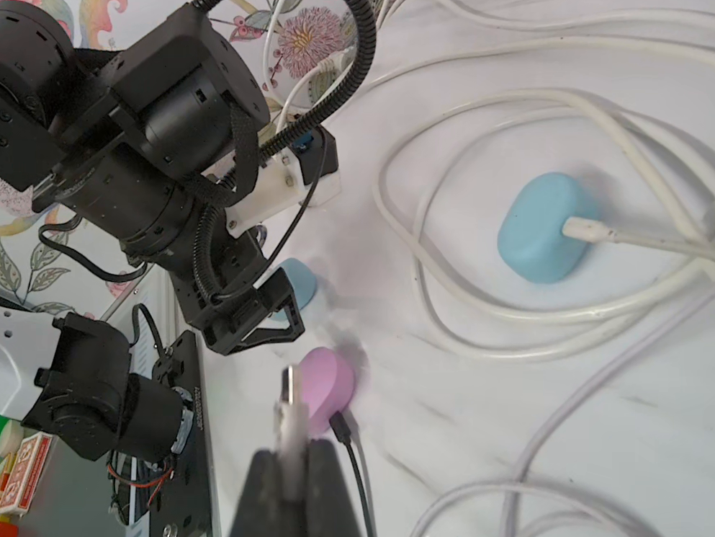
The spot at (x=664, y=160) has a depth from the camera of 0.290 m.
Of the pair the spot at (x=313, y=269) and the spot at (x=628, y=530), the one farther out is the spot at (x=313, y=269).
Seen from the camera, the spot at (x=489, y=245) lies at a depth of 0.336 m.
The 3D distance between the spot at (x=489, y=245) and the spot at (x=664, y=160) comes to 0.101 m.
